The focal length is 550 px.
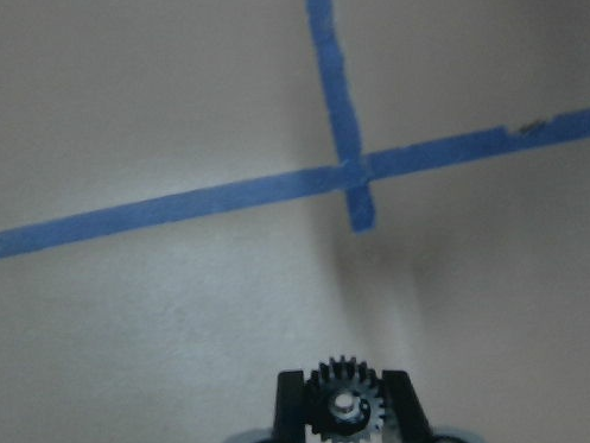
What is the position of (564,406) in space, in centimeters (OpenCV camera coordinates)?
(10.0, 6.8, 20.4)

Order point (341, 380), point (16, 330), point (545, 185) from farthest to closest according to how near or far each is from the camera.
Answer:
point (16, 330)
point (545, 185)
point (341, 380)

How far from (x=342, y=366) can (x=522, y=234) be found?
91 millimetres

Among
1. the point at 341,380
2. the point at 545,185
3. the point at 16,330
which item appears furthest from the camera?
the point at 16,330

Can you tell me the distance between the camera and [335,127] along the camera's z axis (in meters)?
0.20

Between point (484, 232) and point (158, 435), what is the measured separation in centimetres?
14.7

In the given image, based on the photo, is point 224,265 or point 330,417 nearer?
point 330,417

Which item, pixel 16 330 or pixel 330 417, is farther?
pixel 16 330

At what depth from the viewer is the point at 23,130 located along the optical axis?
0.20 meters

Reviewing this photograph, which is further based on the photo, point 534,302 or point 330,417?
point 534,302

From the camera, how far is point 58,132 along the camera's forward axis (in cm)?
20.4

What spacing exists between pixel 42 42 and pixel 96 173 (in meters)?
0.05

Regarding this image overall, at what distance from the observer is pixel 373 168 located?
0.645 feet

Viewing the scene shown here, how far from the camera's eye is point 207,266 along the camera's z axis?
0.21m

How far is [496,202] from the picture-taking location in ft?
0.64

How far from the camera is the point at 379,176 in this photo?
197 mm

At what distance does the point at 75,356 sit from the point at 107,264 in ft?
0.13

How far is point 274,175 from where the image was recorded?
0.656 feet

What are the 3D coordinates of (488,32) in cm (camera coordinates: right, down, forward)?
(6.6, -6.5, 18.7)

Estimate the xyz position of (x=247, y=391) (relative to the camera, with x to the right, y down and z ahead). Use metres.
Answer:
(-0.018, 0.065, 0.214)

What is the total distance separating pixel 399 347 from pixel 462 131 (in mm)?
82

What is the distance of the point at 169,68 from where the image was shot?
0.20m

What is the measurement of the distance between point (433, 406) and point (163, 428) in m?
0.10
